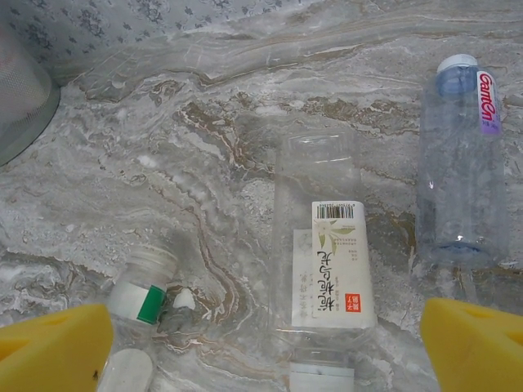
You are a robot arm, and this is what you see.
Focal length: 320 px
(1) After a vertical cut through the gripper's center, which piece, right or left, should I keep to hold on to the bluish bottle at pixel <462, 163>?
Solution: right
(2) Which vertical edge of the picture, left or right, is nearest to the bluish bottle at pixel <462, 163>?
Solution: right
